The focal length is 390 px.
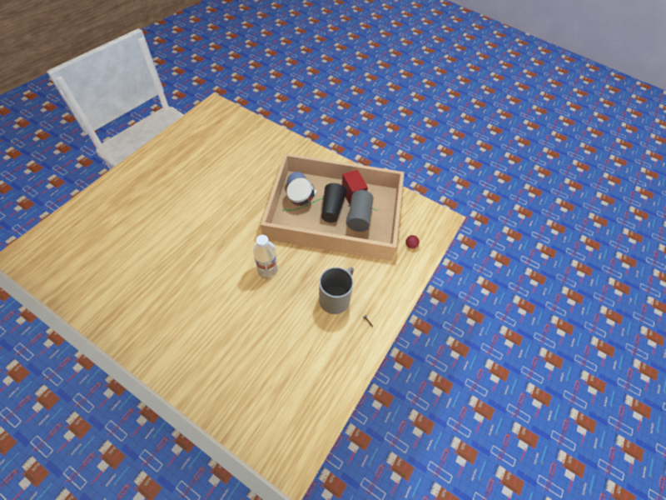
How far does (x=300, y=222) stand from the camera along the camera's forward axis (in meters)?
1.251

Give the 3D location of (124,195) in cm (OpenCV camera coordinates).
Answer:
(-67.8, -17.7, 128.0)

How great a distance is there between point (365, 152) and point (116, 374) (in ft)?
6.886

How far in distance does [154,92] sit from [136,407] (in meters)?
1.450

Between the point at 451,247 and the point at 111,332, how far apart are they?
1707mm

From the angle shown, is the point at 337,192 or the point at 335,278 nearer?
the point at 335,278

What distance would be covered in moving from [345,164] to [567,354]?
145.9cm

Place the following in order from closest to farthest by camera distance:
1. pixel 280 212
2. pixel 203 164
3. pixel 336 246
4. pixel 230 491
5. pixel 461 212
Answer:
pixel 336 246
pixel 280 212
pixel 203 164
pixel 230 491
pixel 461 212

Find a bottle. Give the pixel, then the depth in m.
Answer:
(265,257), 1.045 m

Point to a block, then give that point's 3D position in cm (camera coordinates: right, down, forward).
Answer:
[353, 183], at (6.4, -20.9, 124.3)

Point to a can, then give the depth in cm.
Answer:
[300,192], 121.3 cm

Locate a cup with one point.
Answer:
(332, 202)

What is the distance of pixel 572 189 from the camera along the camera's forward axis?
2.463m

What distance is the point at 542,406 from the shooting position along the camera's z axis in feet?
5.751

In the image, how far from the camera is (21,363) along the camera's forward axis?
1749mm

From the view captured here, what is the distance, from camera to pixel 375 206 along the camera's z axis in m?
1.300

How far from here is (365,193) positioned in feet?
3.951

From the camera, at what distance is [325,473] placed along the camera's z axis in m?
1.575

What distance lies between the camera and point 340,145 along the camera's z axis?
2.579 m

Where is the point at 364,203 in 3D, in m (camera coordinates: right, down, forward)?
(0.094, -0.139, 1.183)

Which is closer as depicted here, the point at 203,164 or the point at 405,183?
the point at 203,164
